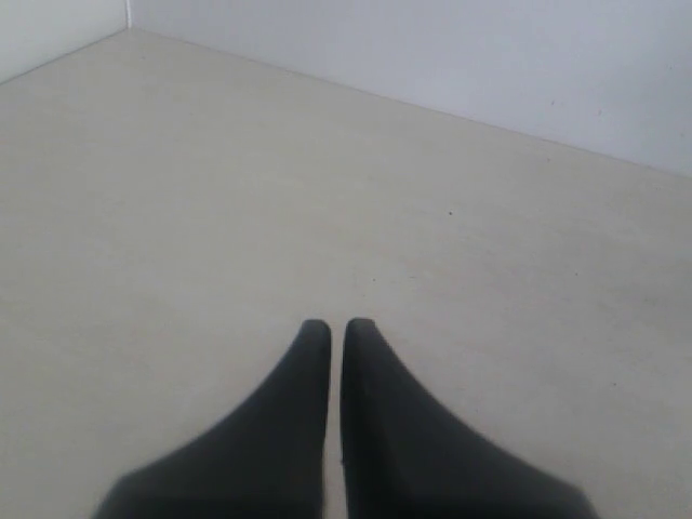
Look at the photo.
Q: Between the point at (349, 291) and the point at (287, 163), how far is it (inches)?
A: Around 6.9 in, point to point.
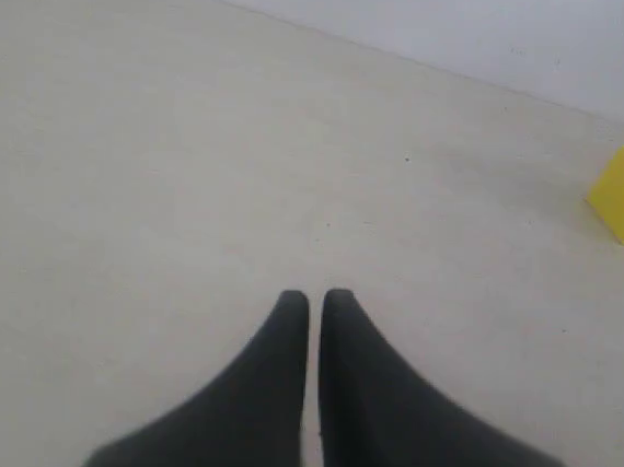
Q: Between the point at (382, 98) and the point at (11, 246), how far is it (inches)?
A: Around 14.5 in, point to point.
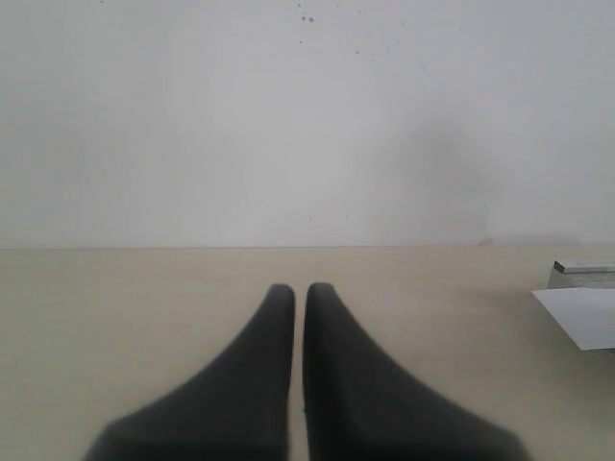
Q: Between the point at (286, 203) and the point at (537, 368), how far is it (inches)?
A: Around 14.7 in, point to point.
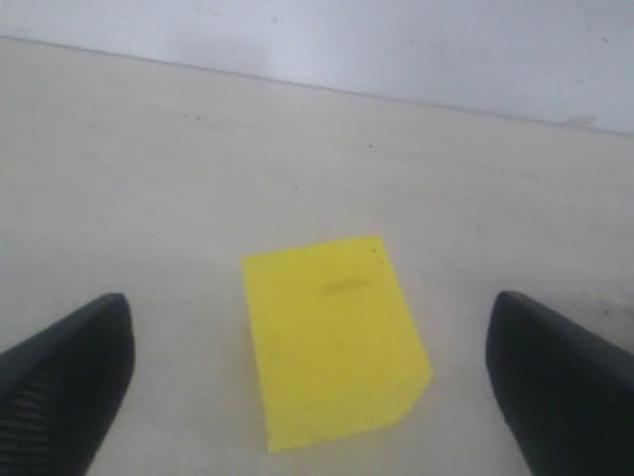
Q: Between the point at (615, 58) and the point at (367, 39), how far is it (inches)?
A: Around 6.2 in, point to point.
